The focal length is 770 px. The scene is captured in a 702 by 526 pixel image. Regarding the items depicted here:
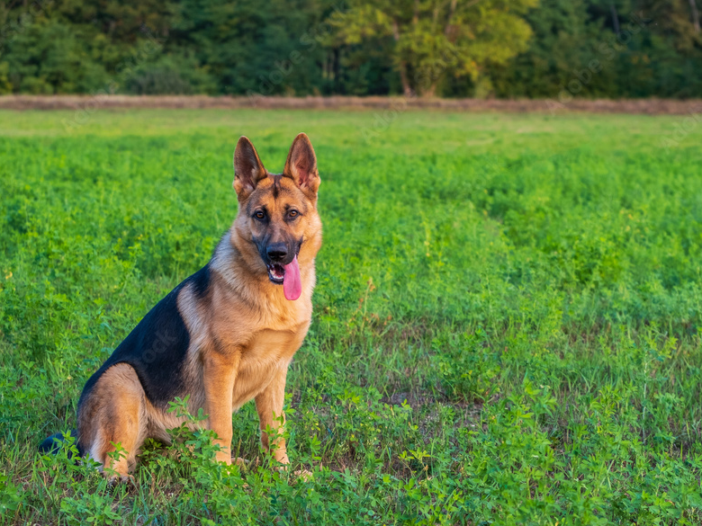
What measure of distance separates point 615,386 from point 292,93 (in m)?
55.3

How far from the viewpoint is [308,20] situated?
63154 millimetres

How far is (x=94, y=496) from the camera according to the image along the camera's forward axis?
3304mm

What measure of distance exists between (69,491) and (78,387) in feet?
4.58

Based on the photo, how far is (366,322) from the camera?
6483 mm

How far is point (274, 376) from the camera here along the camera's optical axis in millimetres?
4301

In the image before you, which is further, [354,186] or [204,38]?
[204,38]

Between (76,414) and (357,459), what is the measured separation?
5.27 feet

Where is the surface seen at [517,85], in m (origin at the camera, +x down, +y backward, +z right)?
(-14.24, -62.37, 13.42)

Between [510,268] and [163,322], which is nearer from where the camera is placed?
[163,322]

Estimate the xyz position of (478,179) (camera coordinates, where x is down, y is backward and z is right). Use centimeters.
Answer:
(-157, -1451, 239)

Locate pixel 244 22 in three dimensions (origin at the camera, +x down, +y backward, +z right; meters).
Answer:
(-19.40, -62.74, -8.61)

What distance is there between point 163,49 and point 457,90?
24.1 metres

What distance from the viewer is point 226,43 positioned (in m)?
62.8

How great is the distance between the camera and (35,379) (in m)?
4.70

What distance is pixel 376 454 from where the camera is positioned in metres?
4.39

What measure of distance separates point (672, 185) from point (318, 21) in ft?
175

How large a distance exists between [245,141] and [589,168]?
13611mm

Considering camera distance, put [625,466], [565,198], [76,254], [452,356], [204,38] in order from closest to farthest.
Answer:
[625,466], [452,356], [76,254], [565,198], [204,38]

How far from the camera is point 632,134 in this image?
28.6 meters

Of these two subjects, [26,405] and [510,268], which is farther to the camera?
[510,268]

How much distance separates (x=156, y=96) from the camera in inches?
1802

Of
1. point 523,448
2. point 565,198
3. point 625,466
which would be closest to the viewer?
point 523,448
